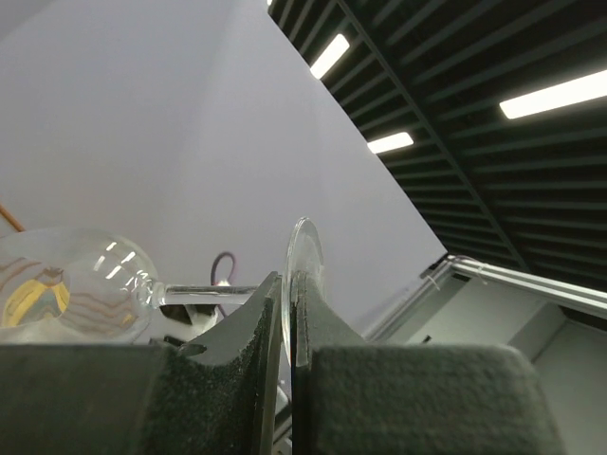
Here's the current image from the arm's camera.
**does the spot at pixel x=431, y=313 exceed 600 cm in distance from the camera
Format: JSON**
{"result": false}

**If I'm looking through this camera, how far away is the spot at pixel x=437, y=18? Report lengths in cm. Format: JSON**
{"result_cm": 196}

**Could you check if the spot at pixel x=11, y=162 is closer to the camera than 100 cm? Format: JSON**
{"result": true}

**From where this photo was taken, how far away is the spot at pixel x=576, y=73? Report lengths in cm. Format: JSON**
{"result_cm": 162}

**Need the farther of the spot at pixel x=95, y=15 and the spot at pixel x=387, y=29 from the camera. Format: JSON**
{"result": "spot at pixel x=387, y=29"}

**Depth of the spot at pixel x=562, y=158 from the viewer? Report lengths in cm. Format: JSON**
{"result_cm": 198}

